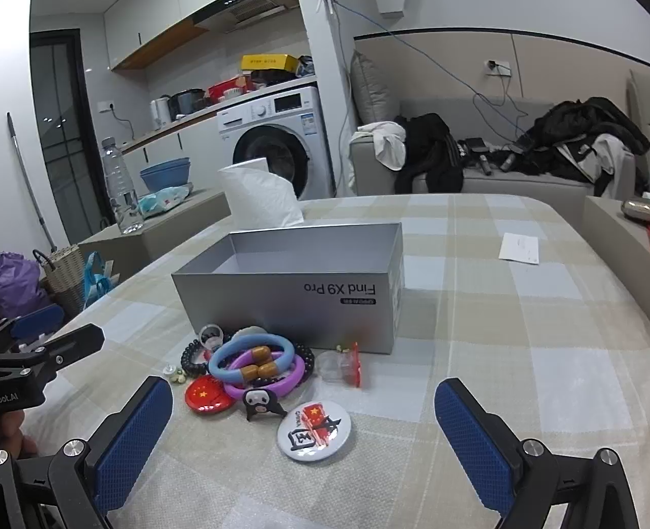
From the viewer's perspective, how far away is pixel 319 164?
5.098 ft

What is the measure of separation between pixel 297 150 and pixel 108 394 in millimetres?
1455

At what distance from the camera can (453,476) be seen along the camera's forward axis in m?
0.120

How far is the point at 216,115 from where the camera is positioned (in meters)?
1.616

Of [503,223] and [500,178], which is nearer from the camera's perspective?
[503,223]

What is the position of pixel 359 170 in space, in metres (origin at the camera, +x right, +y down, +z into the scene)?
(0.150, -0.402, 1.300)

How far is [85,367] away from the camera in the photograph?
237 millimetres

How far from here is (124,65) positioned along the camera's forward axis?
1866 mm

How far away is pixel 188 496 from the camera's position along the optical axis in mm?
123

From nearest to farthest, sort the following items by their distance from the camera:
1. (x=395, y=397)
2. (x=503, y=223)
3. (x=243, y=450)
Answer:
(x=243, y=450), (x=395, y=397), (x=503, y=223)

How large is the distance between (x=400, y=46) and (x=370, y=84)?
0.529 m

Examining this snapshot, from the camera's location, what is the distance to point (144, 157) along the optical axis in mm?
1974

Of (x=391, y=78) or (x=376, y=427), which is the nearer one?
(x=376, y=427)

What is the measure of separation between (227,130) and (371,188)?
2.931 feet

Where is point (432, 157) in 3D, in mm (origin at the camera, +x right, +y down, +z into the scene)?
(477, -475, 1273)

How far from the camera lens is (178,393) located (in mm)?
201

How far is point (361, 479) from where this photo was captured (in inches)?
5.05

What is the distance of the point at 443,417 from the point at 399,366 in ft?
0.355

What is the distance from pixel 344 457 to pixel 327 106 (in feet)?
5.134

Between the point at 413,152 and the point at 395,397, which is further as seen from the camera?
the point at 413,152

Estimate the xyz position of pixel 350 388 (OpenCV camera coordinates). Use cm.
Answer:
(1.7, 7.8, 18.9)

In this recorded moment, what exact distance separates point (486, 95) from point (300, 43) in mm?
1246

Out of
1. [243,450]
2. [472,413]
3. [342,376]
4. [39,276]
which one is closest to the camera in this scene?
[472,413]
